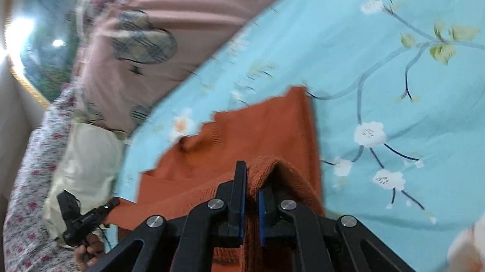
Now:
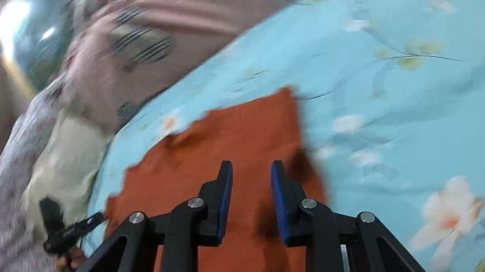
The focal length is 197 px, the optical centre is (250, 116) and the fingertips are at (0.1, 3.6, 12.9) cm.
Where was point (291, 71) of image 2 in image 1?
[304, 65]
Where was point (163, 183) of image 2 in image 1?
[177, 189]
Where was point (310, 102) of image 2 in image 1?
[328, 103]
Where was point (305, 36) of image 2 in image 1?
[317, 22]
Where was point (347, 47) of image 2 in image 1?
[366, 33]
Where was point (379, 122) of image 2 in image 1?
[410, 132]
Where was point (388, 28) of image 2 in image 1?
[412, 9]
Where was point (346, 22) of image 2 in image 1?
[361, 3]
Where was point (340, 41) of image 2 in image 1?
[357, 27]
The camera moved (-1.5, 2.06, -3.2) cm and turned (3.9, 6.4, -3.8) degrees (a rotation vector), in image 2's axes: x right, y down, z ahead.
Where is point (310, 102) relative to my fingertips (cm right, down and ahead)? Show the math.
Match in image 1: (328, 103)
Lens distortion: small
With the camera's turn undone = (328, 103) rotated by (-3.9, -6.4, 3.8) degrees = (304, 121)
Parallax in y = 121 − 102 = 19 px
Pixels from centre = 121 − 116 = 5 px
Depth = (focal length × move down − pixels from centre × move ahead) ÷ parallax = (197 × 2.06 − 5 × (-3.2)) ÷ 19 = (405.82 − (-16)) ÷ 19 = 421.82 ÷ 19 = 22.2 cm
Right of the camera ≈ 7.1 cm
Down from the camera ≈ -1.7 cm
From the fingertips = (right, down, depth) − fingertips = (7.1, -1.7, 22.2) − (0.1, 3.6, 12.9) = (7.0, -5.3, 9.3) cm
Between the fingers? no
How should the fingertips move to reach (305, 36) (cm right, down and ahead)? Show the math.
Match in image 1: (317, 22)
Lens distortion: too large to triangulate
Estimated depth ≈ 29.9 cm
Right of the camera ≈ 9.3 cm
Down from the camera ≈ -13.4 cm
From the fingertips = (right, down, depth) − fingertips = (9.3, -13.4, 29.9) − (0.1, 3.6, 12.9) = (9.2, -17.0, 17.0) cm
Between the fingers? no
